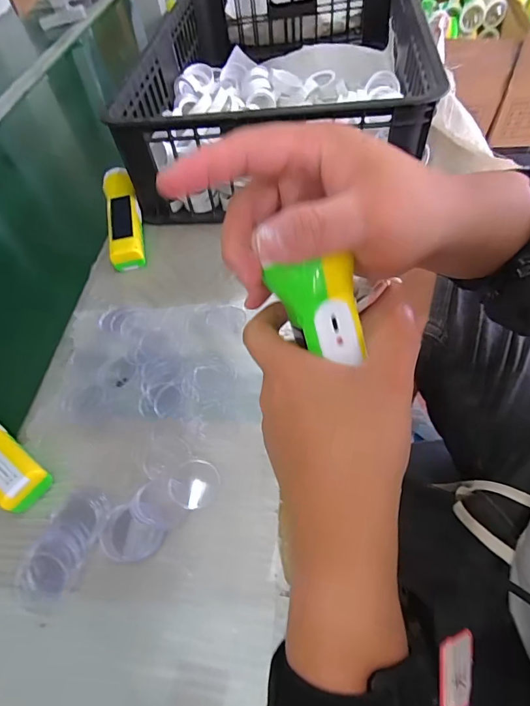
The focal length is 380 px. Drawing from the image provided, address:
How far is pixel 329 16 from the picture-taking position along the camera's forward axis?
33.78 inches

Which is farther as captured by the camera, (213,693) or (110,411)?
(110,411)

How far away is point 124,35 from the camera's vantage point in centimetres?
155.9

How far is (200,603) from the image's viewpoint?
0.27 meters

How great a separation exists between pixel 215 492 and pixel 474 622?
26.7cm

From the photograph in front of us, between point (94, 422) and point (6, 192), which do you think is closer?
point (94, 422)

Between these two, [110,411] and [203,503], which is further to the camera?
[110,411]

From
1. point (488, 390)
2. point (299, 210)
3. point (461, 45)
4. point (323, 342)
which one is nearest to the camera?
point (299, 210)

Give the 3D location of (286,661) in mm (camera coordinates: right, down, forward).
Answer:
(9, 138, 157)

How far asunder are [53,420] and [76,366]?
6.8 centimetres

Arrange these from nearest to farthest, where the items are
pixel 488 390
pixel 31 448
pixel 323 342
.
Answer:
pixel 323 342, pixel 31 448, pixel 488 390

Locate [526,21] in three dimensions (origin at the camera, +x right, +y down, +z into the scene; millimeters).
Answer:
(619, -778, 994)

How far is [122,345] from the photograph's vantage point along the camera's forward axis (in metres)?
0.43

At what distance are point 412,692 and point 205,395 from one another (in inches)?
11.05

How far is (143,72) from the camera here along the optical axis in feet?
1.91

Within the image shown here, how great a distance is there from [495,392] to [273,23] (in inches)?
34.26

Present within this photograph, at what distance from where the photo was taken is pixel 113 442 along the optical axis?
0.35 meters

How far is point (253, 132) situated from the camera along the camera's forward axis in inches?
6.78

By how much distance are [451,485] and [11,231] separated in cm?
108.3

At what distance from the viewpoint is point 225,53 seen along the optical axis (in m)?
0.87

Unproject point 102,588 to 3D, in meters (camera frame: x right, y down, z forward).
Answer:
(-0.126, 0.184, 0.279)

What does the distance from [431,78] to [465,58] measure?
574mm

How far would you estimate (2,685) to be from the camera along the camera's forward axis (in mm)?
246
